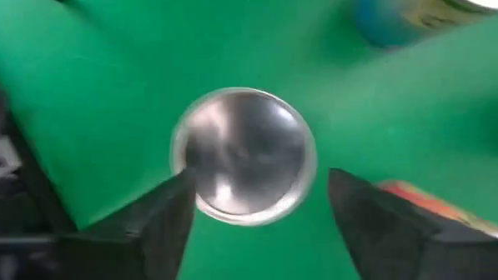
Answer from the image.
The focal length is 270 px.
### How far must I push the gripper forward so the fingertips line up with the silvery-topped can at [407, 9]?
7.7 cm from the fingertips.

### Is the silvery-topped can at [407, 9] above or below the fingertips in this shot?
The silvery-topped can at [407, 9] appears above the fingertips in the shot.

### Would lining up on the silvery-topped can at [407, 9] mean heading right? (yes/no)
Yes.

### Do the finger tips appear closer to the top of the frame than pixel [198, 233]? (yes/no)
Yes.

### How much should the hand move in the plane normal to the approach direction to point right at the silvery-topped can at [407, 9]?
It's 8.9 cm to the right and 7.0 cm up.

